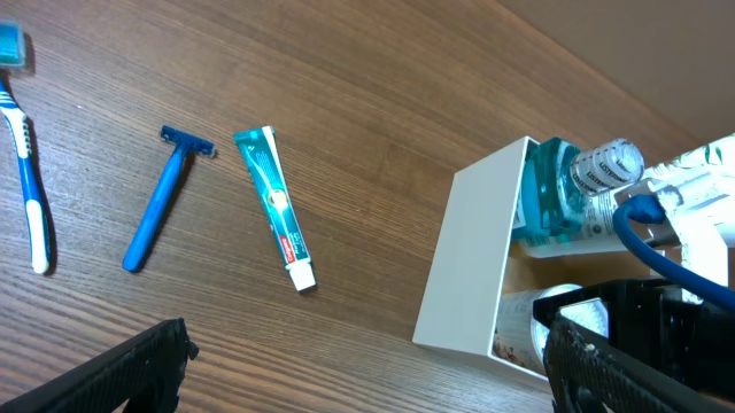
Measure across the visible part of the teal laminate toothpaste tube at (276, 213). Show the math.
Physical size ≈ 14.2 cm
Edges: (252, 130), (299, 291)
Size in the image = √((299 − 252)² + (291 − 130)²) = 168 px
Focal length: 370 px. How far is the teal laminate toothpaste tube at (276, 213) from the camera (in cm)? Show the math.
Depth = focal length × physical size ÷ size in the image = 370 × 14.2 ÷ 168 = 31.3 cm
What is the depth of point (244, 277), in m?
0.297
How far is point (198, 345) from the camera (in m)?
0.273
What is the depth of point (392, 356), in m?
0.329
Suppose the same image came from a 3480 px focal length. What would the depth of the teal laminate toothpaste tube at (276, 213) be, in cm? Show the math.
Depth = focal length × physical size ÷ size in the image = 3480 × 14.2 ÷ 168 = 294.1 cm
